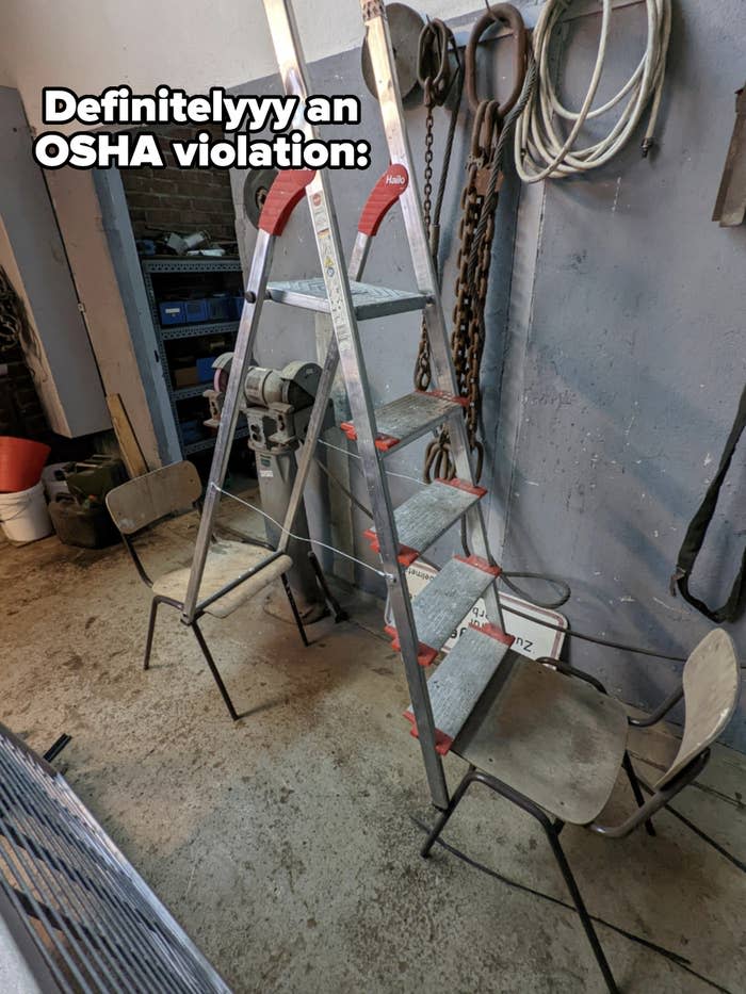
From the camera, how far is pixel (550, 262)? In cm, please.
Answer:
Approximately 144 cm.
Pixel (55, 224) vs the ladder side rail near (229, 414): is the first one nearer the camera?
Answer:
No.
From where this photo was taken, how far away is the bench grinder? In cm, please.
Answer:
Approximately 190 cm.
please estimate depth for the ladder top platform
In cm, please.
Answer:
Approximately 121 cm.
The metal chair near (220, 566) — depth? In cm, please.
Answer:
Approximately 196 cm.
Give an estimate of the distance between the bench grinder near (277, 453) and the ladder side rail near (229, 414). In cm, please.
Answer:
Approximately 47 cm.
